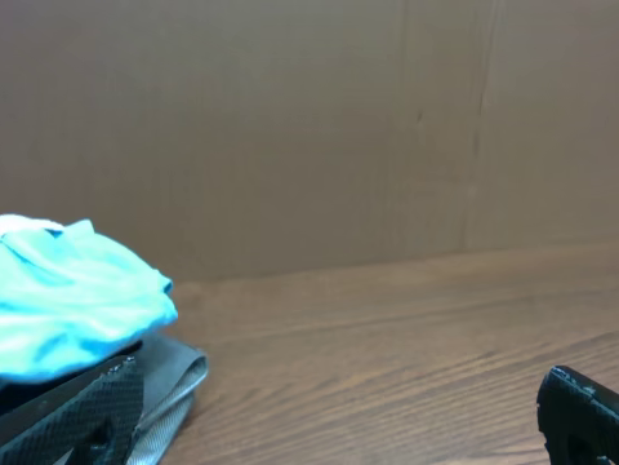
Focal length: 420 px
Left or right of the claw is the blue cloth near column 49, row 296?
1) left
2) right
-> 1
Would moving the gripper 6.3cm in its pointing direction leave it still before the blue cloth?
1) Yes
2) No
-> 1
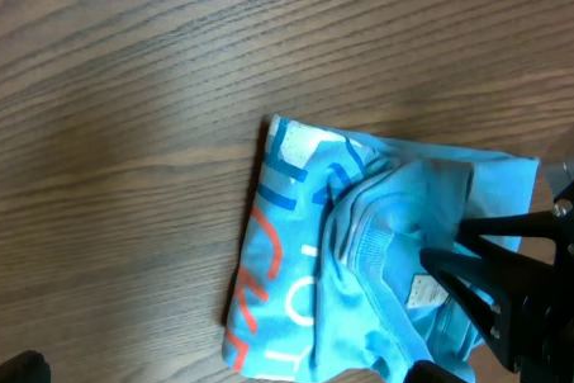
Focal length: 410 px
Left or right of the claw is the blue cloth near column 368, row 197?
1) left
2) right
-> 2
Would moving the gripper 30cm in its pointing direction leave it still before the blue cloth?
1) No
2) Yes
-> 1
